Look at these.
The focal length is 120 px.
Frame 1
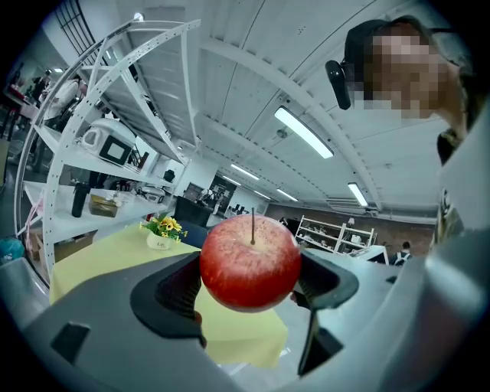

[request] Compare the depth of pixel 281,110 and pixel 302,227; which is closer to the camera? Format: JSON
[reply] {"result": "pixel 281,110"}
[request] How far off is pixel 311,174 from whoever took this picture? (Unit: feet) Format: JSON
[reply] {"result_ft": 10.3}
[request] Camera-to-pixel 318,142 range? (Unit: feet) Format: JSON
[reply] {"result_ft": 5.0}
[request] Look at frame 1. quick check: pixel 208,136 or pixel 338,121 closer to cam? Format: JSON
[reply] {"result": "pixel 338,121"}
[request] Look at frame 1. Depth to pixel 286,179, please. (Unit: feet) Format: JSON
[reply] {"result_ft": 13.8}
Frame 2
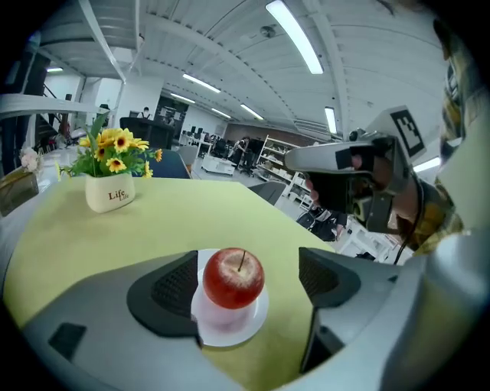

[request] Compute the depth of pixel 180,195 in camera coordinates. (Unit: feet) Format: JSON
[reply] {"result_ft": 1.1}
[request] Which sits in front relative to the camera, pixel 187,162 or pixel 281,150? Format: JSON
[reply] {"result": "pixel 187,162"}
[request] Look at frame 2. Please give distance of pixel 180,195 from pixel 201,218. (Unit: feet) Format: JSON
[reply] {"result_ft": 0.4}
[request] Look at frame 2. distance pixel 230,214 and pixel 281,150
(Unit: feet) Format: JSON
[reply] {"result_ft": 15.7}
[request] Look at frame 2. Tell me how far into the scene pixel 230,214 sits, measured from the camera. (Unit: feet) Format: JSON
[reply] {"result_ft": 1.2}
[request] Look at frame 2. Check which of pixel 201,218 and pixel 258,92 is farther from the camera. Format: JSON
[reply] {"result": "pixel 258,92"}
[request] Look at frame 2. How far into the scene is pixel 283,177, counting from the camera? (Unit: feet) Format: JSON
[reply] {"result_ft": 14.5}
